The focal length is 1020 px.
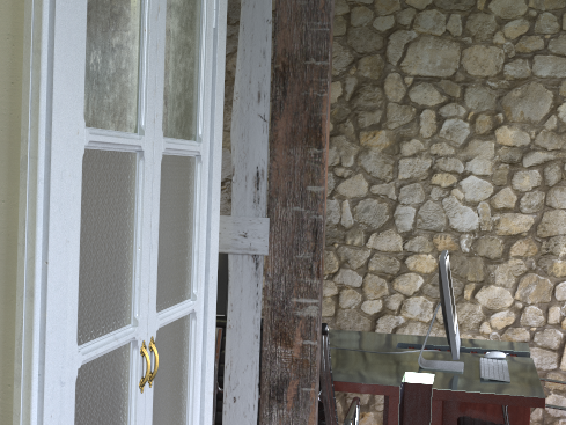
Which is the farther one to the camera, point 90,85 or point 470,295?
point 470,295

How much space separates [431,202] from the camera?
6004 millimetres

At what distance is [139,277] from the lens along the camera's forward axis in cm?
233

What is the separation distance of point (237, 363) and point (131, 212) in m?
1.13

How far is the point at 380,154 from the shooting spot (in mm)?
6054

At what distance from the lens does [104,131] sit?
82.1 inches

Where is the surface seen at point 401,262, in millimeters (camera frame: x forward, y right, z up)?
(6055, 694, -293)

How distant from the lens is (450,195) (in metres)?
5.98

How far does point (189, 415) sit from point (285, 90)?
1.06 meters

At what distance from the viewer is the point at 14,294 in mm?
1779

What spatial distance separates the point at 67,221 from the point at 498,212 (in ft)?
14.4

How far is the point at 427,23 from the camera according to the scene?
5.97 metres

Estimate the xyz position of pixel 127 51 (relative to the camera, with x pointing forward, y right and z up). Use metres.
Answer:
(2.22, -0.34, 0.35)

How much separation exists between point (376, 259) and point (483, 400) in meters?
2.21

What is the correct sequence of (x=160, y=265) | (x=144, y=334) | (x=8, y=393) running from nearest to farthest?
(x=8, y=393)
(x=144, y=334)
(x=160, y=265)

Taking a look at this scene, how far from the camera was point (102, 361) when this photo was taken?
2.15 m

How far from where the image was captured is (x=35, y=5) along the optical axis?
1.75 metres

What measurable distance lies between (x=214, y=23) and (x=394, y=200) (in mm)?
3322

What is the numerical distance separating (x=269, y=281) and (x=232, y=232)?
0.20m

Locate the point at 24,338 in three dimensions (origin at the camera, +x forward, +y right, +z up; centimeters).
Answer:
(177, -45, -22)

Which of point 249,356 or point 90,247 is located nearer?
point 90,247

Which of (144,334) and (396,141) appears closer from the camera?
(144,334)

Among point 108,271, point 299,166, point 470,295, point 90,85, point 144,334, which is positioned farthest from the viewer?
point 470,295
